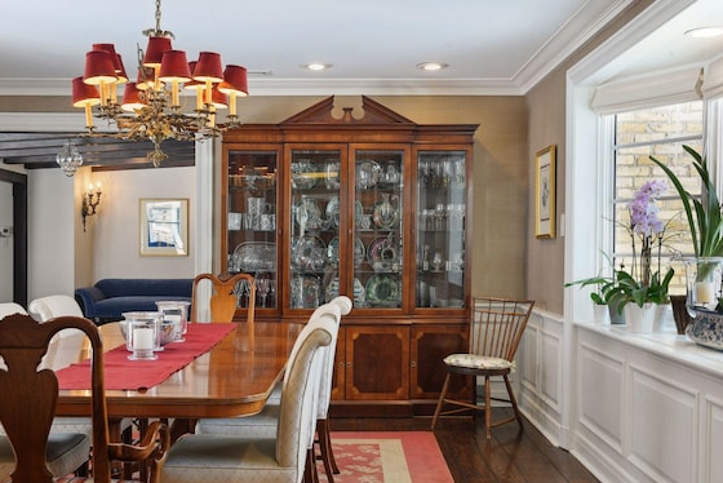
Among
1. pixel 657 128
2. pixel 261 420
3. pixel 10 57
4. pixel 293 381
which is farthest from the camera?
pixel 10 57

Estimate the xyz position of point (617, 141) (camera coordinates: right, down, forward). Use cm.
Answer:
(149, -58, 394)

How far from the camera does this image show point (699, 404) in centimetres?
256

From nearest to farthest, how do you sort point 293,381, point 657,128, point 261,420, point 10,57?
point 293,381 < point 261,420 < point 657,128 < point 10,57

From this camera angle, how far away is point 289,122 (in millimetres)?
4860

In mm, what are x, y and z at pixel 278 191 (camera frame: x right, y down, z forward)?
(-598, -357, 4918)

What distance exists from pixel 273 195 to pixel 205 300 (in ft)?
3.09

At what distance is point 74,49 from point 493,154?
9.75 ft

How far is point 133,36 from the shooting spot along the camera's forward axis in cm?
411

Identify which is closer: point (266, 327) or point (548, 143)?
point (266, 327)

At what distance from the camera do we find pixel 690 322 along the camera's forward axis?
2.99m

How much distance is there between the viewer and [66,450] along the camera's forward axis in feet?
8.07

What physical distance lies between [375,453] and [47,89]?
144 inches

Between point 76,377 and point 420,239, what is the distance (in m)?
3.04

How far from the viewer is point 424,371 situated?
189 inches

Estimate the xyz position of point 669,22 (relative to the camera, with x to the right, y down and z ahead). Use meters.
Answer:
(1.28, -0.91, 2.80)

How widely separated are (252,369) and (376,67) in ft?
9.42

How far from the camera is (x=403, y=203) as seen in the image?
4.87 m

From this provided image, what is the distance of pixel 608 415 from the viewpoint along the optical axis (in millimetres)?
3438

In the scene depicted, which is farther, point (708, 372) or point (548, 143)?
point (548, 143)

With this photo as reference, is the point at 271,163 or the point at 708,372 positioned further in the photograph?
the point at 271,163

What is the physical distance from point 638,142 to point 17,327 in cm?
330

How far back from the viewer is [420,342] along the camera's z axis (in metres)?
4.81
